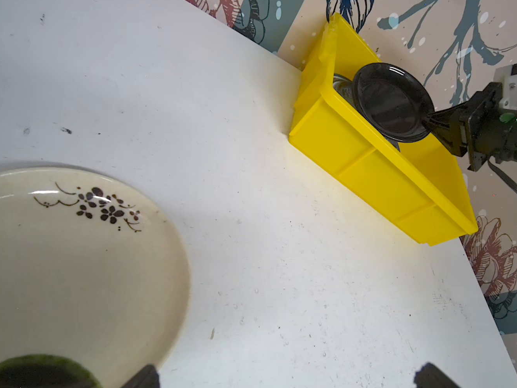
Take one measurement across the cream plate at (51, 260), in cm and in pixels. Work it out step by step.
True size ≈ 11.6 cm
Edge pixels: (39, 167), (52, 354)
Size in pixels = √((52 − 39)² + (354 − 167)²) = 187 px
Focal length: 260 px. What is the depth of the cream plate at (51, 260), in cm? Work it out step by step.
Depth = focal length × true size ÷ size in pixels = 260 × 11.6 ÷ 187 = 16.1 cm
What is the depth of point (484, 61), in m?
0.59
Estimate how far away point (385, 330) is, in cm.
35.3
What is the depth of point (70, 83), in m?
0.23
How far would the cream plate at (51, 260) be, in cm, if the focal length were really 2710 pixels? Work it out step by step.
Depth = focal length × true size ÷ size in pixels = 2710 × 11.6 ÷ 187 = 168.1 cm
